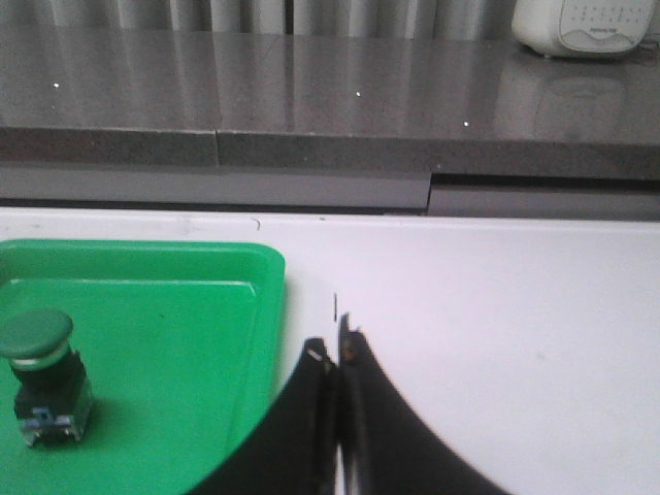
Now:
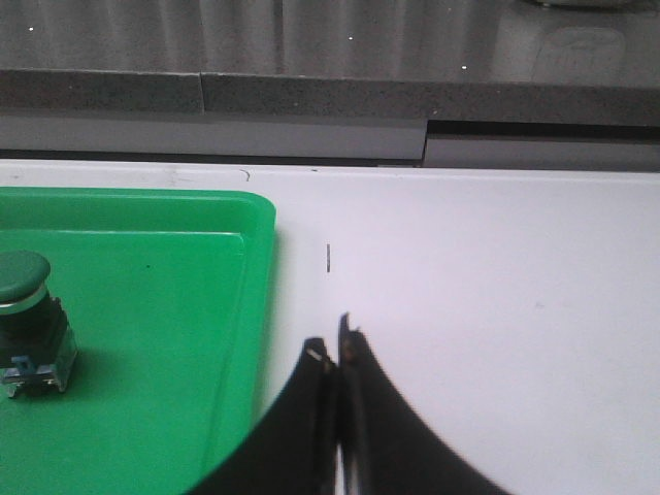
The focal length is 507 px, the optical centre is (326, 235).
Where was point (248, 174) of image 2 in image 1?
[258, 223]
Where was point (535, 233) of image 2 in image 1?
[538, 284]
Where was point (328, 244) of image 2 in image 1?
[335, 293]
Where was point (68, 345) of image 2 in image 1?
[85, 396]
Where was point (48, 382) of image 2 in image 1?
[66, 431]
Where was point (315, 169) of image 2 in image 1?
[322, 218]
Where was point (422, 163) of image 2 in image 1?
[427, 212]
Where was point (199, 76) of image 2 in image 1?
[215, 134]
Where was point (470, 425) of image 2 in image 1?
hidden
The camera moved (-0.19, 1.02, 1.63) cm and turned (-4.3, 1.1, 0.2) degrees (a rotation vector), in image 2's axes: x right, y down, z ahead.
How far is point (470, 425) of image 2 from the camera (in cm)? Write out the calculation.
In image 1: hidden, so can't triangulate
Depth ≈ 27.8 cm
